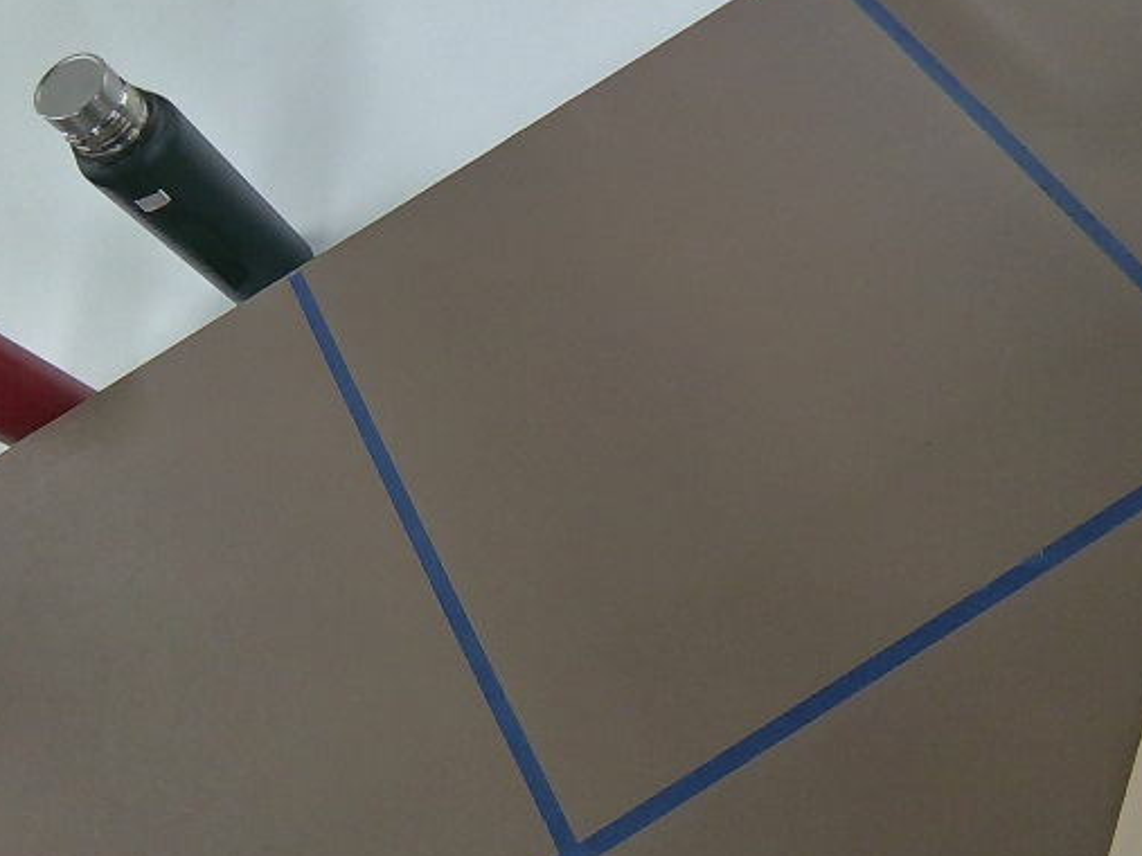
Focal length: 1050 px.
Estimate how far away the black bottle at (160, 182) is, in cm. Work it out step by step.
True size ≈ 6.5 cm
Edges: (130, 213), (205, 138)
Size in pixels = √((205 − 130)² + (213 − 138)²) = 106 px
Distance from the camera = focal length × true size / size in pixels = 1050 × 6.5 / 106 = 64.4 cm
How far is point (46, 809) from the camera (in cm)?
56.9
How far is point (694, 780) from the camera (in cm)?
50.3
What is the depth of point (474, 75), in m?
0.85
